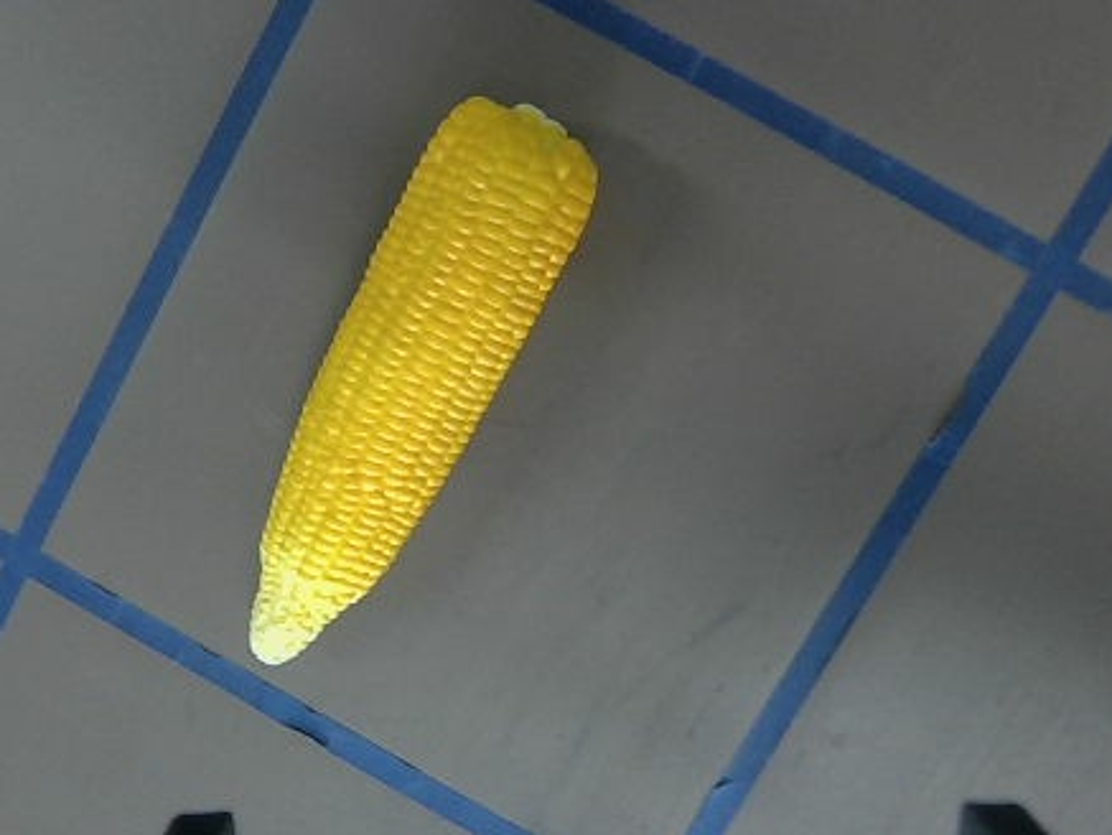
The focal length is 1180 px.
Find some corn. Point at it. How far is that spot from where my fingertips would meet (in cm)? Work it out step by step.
Where the fingertips would meet: at (586, 834), depth ≈ 16.0 cm
Corn: at (474, 248), depth ≈ 31.7 cm
Forward = object depth - fingertip depth = 31.7 - 16.0 = 15.7 cm
Right of the fingertips ≈ -1.9 cm
Down from the fingertips ≈ -10.1 cm
Distance = √(forward² + right² + down²) = √(15.7² + (-1.9)² + (-10.1)²) = 18.8 cm
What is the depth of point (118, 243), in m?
0.37
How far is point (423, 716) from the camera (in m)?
0.38
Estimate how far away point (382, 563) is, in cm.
34.7
